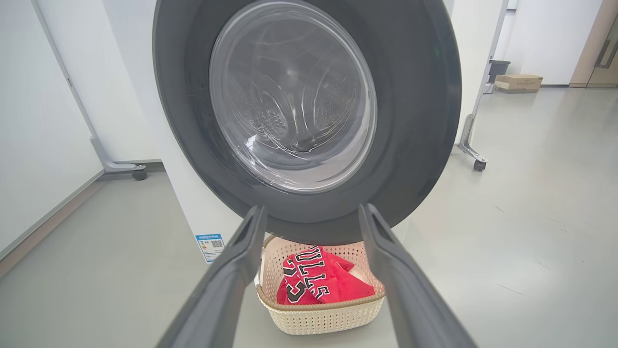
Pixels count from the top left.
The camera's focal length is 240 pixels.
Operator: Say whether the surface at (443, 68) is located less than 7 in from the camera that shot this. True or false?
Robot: False
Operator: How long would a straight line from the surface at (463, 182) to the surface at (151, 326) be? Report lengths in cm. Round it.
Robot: About 134 cm apart.
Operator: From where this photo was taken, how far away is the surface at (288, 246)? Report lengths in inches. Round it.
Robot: Around 22 in.
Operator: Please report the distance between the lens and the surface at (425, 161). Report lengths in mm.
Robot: That's 305 mm.
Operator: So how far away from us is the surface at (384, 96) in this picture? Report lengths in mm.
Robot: About 315 mm from the camera.
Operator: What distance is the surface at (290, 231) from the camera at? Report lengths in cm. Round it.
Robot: Close to 45 cm.
